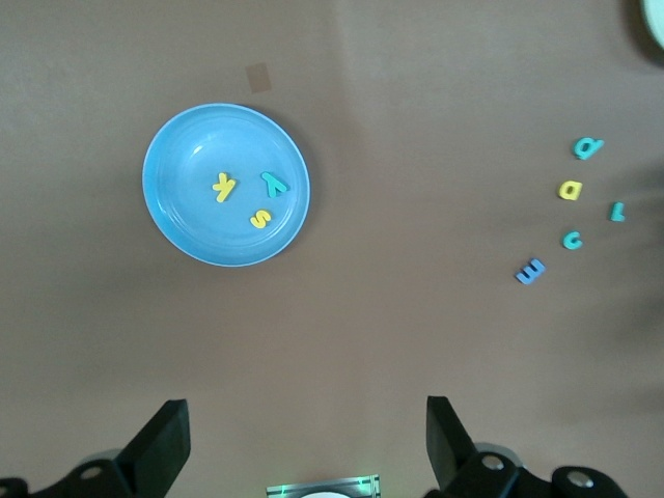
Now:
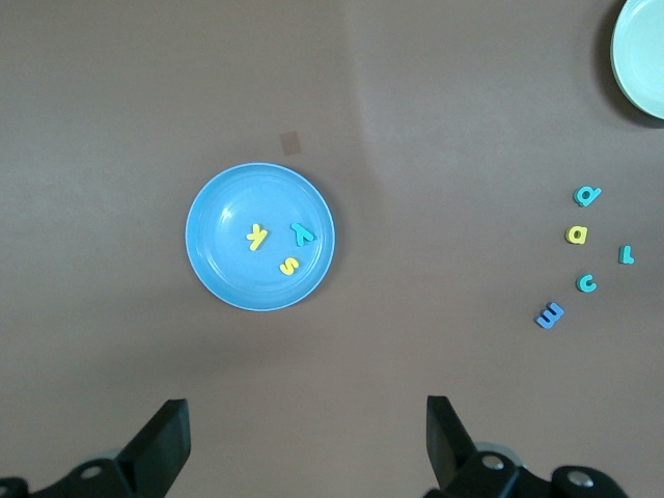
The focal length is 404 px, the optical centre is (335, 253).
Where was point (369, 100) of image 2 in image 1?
[352, 26]
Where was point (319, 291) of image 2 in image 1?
[292, 244]
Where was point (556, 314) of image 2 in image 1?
[537, 271]
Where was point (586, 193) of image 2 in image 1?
[586, 145]
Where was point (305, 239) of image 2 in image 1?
[277, 190]
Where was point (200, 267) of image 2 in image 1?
[162, 220]
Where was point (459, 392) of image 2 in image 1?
[432, 343]
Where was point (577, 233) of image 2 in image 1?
[570, 189]
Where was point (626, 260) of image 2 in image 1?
[616, 218]
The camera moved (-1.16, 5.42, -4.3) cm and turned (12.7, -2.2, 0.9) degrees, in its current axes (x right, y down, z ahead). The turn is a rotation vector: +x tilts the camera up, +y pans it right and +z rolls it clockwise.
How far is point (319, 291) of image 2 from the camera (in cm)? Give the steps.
Match in image 1: (292, 244)
Lens distortion: small
Without the rotation = (292, 244) rotated by (-12.7, 2.2, -0.9) degrees = (308, 335)
Parallax in y = 335 - 291 = 44 px
Pixels from centre = 335 - 253 = 82 px
Depth = (focal length × move down - pixels from centre × move ahead) / parallax = (404 × 5.42 - 82 × (-4.3)) / 44 = (2189.68 - (-352.6)) / 44 = 2542.28 / 44 = 57.8 cm
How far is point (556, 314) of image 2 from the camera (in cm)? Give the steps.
Match in image 1: (537, 271)
Lens distortion: small
Without the rotation = (537, 271) rotated by (-12.7, 2.2, -0.9) degrees = (565, 361)
Parallax in y = 361 - 314 = 47 px
Pixels from centre = 361 - 253 = 108 px
Depth = (focal length × move down - pixels from centre × move ahead) / parallax = (404 × 5.42 - 108 × (-4.3)) / 47 = (2189.68 - (-464.4)) / 47 = 2654.08 / 47 = 56.5 cm
